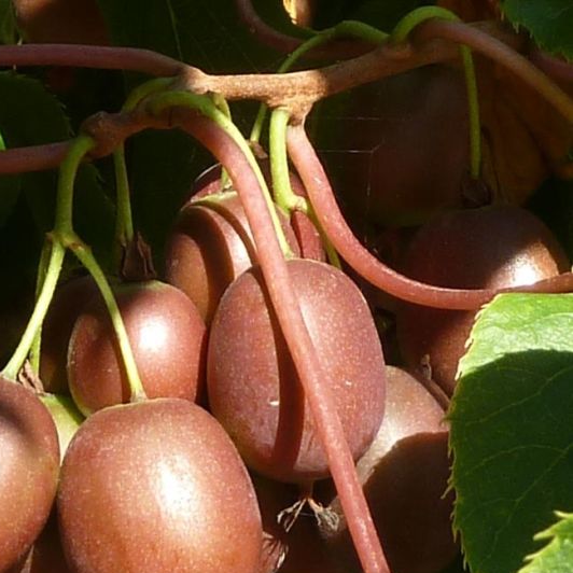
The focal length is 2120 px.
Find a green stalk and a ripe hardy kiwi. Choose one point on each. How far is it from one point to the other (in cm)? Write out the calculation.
Green stalk: at (52, 255), depth ≈ 24.1 cm
Ripe hardy kiwi: at (162, 526), depth ≈ 22.0 cm
Difference across the image ≈ 3.2 cm
Depth difference = 24.1 - 22.0 = 2.1 cm
Straight-line distance = √(difference across the image² + depth difference²) = √(3.2² + 2.1²) = 3.8 cm
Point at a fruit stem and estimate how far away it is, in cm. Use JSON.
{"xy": [350, 484], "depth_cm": 21.6}
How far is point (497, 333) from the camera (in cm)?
22.1
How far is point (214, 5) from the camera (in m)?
0.298
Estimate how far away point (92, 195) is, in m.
0.293
